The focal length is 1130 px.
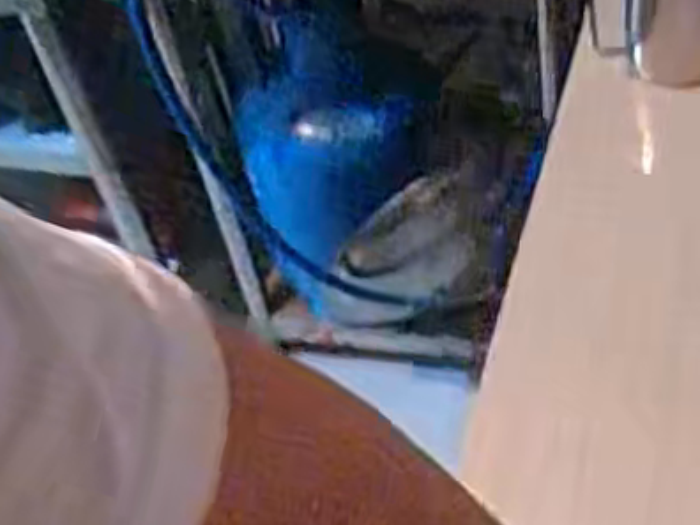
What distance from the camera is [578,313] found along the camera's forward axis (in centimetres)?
100.7

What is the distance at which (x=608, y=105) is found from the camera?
87.0 centimetres

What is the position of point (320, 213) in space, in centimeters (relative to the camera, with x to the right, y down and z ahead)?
(-3.3, -6.9, 160.4)

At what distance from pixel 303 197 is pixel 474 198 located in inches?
9.94

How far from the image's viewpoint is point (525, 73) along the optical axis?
1351 millimetres

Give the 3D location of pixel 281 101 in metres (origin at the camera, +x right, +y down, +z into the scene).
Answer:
(-0.081, -0.211, 1.520)

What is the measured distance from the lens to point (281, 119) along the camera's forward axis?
1.55 metres

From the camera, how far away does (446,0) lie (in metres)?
1.28

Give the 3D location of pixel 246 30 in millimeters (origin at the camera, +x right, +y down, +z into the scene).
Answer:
(-122, -292, 1473)

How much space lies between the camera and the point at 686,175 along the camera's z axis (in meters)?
0.85

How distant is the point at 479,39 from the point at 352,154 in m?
0.27

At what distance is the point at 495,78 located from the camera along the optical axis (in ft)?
4.56

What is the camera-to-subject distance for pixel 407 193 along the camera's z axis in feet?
4.93

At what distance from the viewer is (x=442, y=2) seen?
1.29 metres

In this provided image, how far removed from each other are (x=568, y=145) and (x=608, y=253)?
0.10 meters

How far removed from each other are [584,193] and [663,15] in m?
0.17

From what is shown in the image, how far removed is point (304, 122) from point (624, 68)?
731 mm
